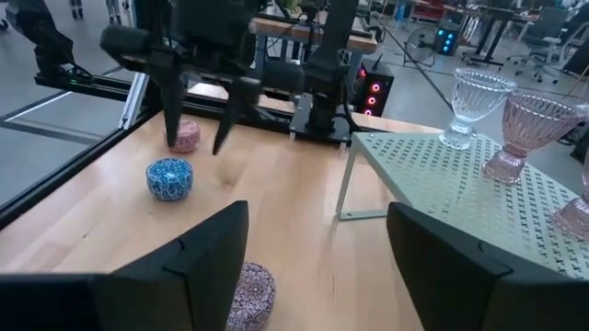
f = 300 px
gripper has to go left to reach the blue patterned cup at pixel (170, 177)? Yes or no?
yes
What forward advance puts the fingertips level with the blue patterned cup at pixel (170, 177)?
~10.9 inches
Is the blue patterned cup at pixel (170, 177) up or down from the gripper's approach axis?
down
